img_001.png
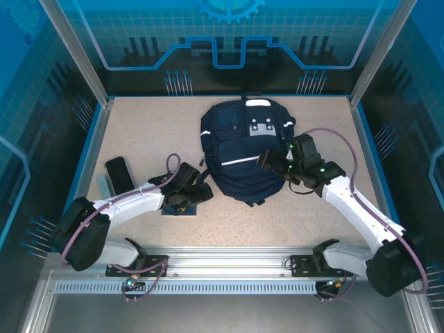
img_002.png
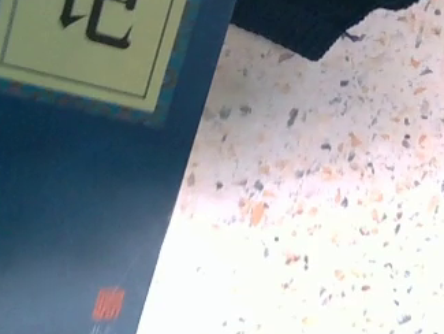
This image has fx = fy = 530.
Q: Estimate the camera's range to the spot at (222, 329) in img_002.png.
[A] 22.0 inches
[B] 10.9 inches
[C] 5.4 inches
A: C
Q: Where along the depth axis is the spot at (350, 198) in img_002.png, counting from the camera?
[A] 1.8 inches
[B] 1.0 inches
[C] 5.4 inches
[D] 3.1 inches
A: C
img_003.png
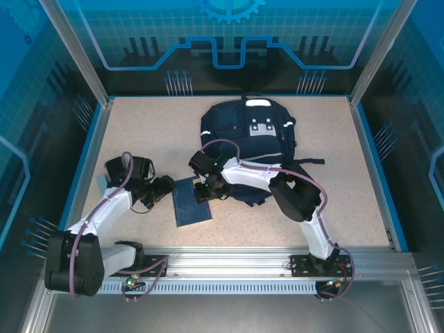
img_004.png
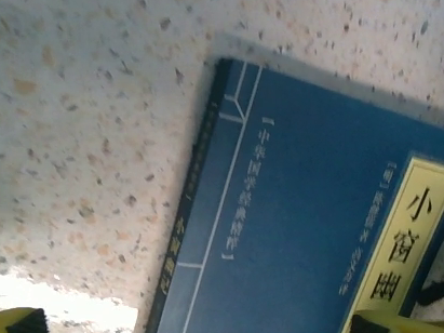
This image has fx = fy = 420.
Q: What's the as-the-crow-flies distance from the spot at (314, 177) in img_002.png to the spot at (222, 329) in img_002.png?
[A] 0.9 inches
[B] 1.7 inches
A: B
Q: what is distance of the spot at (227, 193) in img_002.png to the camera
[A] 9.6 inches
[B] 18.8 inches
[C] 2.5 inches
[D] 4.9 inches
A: D
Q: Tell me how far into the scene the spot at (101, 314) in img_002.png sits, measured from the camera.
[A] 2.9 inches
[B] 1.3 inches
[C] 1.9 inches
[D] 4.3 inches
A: D
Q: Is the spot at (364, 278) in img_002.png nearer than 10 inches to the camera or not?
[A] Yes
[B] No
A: A
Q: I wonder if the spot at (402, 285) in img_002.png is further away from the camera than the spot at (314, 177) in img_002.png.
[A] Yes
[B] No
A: A
